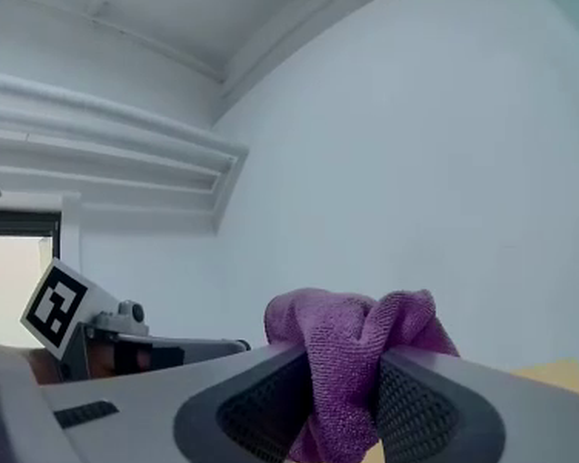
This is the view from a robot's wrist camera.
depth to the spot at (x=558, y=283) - 18.0 inches
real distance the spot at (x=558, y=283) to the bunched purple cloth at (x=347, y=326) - 38.1 inches
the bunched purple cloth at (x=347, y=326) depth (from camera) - 3.8 inches
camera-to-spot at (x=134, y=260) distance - 54.7 inches
